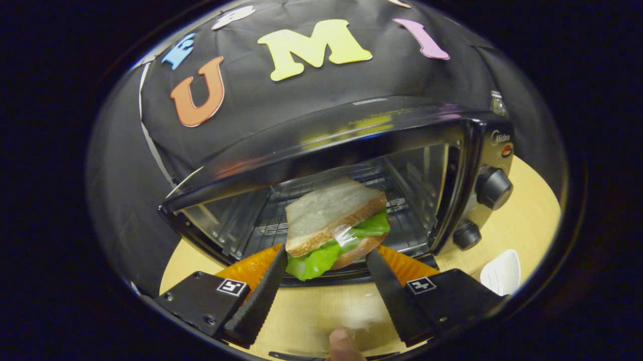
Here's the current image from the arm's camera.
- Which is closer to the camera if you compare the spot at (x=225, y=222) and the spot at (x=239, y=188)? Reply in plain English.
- The spot at (x=239, y=188) is the nearer one.
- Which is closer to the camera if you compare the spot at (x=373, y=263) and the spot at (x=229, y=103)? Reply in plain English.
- The spot at (x=373, y=263) is the nearer one.
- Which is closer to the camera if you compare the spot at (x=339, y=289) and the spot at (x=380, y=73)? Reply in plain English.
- The spot at (x=339, y=289) is the nearer one.
